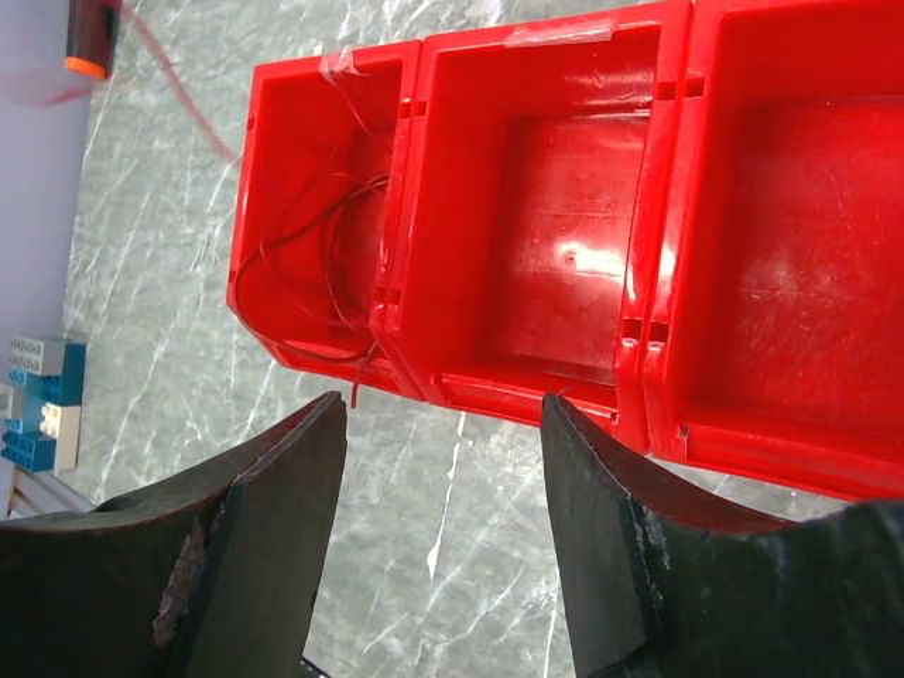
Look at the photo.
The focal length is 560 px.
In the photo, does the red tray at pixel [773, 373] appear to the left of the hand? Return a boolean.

False

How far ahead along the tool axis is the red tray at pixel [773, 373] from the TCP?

Roughly 67 mm

